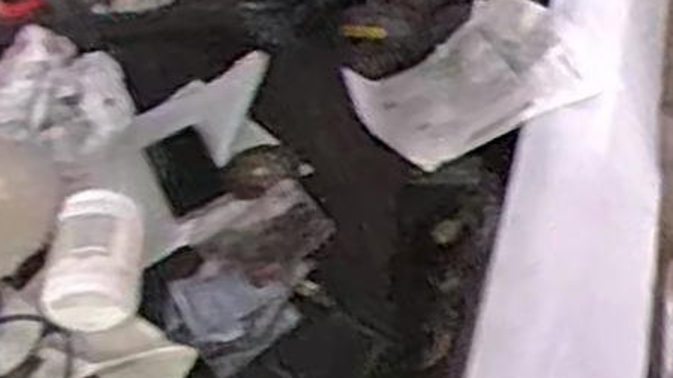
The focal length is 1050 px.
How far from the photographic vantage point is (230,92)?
4.698 ft

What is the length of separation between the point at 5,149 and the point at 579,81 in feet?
2.340

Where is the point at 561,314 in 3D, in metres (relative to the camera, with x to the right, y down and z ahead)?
(0.250, 0.140, 1.158)

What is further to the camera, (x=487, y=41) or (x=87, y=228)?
(x=487, y=41)

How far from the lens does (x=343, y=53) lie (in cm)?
168.0

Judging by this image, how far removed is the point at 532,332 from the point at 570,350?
0.050 m

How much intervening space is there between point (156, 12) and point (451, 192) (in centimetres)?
65.8

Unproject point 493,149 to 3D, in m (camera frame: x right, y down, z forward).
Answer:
(0.194, -0.049, 1.286)

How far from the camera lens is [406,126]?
4.512 ft

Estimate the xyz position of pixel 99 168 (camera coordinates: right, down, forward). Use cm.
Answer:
(-29.7, -2.6, 137.9)

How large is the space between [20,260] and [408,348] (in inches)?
17.73

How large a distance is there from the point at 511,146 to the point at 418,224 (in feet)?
0.492

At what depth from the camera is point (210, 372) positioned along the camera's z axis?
3.779 feet

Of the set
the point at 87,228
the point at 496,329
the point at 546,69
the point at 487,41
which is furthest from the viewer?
the point at 487,41

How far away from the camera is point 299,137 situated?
139.6 cm

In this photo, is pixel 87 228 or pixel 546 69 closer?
pixel 87 228

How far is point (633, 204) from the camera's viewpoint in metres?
1.302

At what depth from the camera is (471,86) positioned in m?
1.415

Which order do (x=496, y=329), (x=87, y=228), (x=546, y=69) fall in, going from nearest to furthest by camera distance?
(x=496, y=329), (x=87, y=228), (x=546, y=69)

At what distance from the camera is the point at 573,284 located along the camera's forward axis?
119.1 cm

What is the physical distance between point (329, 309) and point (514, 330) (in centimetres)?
23.8

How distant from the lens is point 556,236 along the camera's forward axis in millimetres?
1212
